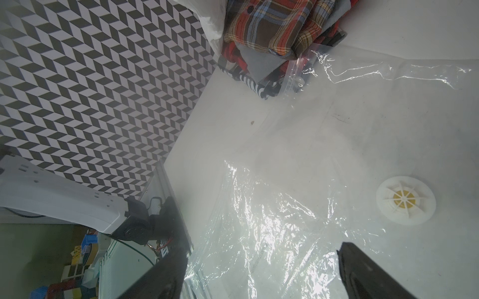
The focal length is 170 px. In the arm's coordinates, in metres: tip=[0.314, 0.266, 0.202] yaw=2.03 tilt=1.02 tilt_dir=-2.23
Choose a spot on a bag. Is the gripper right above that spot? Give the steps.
Bag: pixel (285, 206)
Where the gripper would land: (321, 237)
Error right in the picture ≈ -0.051 m
Error up in the picture ≈ 0.043 m
Picture right, in the arm's axes = (cos(yaw), sin(yaw)) = (cos(2.03), sin(2.03)) = (-0.443, 0.896)
Picture up, in the arm's axes = (-sin(yaw), cos(yaw)) = (-0.896, -0.443)
Move = error right * picture right + error up * picture up = -0.051 * (-0.443, 0.896) + 0.043 * (-0.896, -0.443) = (-0.016, -0.065) m
Target = tip + move = (0.314, 0.266) + (-0.016, -0.065) = (0.298, 0.201) m
Distance to move = sqrt((-0.016)^2 + (-0.065)^2) = 0.067 m
Lined up (within 0.02 m)? 0.067 >= 0.02, so no
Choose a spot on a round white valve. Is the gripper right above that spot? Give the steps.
Round white valve: pixel (406, 200)
Where the gripper would land: (321, 237)
Error right in the picture ≈ 0.103 m
Error up in the picture ≈ 0.041 m
Picture right, in the arm's axes = (cos(yaw), sin(yaw)) = (cos(2.03), sin(2.03)) = (-0.443, 0.896)
Picture up, in the arm's axes = (-sin(yaw), cos(yaw)) = (-0.896, -0.443)
Move = error right * picture right + error up * picture up = 0.103 * (-0.443, 0.896) + 0.041 * (-0.896, -0.443) = (-0.082, 0.074) m
Target = tip + move = (0.314, 0.266) + (-0.082, 0.074) = (0.232, 0.340) m
Distance to move = sqrt((-0.082)^2 + 0.074^2) = 0.110 m
Lined up (within 0.02 m)? 0.110 >= 0.02, so no
